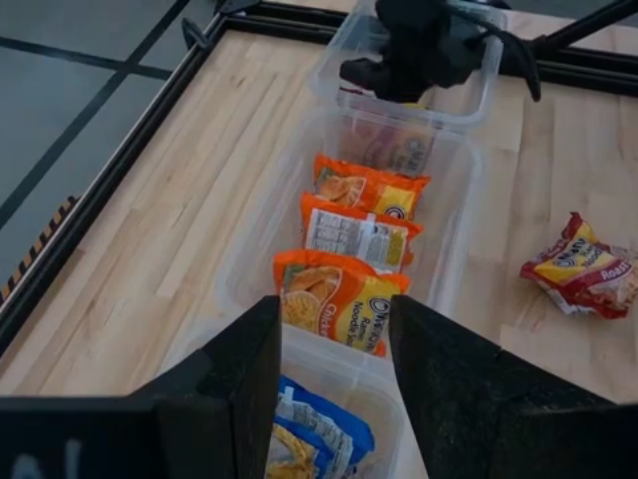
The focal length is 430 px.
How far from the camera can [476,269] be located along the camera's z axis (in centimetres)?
52.8

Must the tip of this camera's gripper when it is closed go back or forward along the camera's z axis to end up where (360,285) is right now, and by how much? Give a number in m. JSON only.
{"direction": "forward", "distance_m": 0.271}

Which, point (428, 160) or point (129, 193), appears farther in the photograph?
point (129, 193)

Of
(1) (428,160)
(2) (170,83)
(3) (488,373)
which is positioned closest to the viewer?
(3) (488,373)

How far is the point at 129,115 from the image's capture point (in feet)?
6.396

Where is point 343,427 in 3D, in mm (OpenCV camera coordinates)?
(19, 145, 331)

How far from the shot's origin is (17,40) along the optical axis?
2.266 m

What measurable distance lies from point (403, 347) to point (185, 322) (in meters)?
0.442

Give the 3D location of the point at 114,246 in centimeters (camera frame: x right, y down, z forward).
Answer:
(-26.6, 0.9, 54.8)

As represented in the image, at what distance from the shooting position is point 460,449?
71 mm

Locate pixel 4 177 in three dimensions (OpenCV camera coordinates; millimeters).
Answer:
(-1340, -264, 1765)

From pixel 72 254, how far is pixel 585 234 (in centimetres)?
62.8

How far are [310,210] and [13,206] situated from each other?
1.754 meters

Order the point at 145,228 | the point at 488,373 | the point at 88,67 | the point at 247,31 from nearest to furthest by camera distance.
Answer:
the point at 488,373 < the point at 145,228 < the point at 247,31 < the point at 88,67

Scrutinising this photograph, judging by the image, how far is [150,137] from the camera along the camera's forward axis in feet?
2.131

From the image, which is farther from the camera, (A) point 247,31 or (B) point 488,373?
(A) point 247,31

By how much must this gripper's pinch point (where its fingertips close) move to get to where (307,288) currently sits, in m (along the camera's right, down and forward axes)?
(-0.016, 0.024, 0.280)

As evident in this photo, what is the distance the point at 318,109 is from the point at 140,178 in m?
0.292

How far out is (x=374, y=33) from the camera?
628mm

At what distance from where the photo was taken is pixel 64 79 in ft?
6.875

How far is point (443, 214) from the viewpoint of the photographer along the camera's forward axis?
1.628 feet

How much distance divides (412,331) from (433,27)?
18.04 inches

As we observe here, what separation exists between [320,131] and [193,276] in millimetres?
233

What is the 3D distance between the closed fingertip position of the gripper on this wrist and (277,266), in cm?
27.8

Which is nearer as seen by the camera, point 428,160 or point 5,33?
point 428,160

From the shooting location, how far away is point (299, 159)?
454mm

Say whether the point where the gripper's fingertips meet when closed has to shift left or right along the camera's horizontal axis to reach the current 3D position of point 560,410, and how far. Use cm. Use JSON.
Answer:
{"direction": "right", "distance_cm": 2.4}
